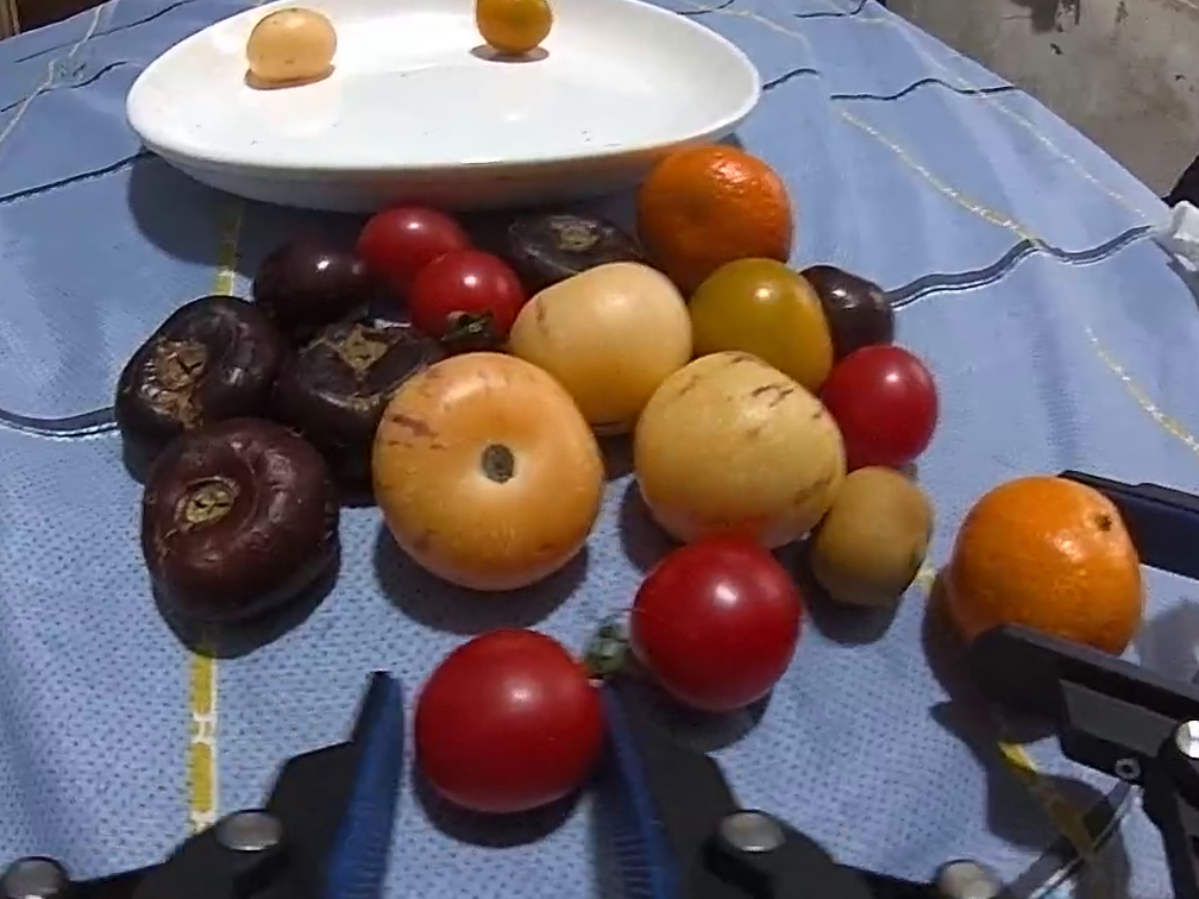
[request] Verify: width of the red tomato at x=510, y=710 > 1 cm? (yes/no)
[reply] yes
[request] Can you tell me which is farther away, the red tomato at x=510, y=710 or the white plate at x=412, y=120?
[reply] It's the white plate.
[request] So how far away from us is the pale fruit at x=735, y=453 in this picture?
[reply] It's 12.2 cm away.
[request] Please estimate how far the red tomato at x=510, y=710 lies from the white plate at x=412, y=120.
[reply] About 24.5 cm.
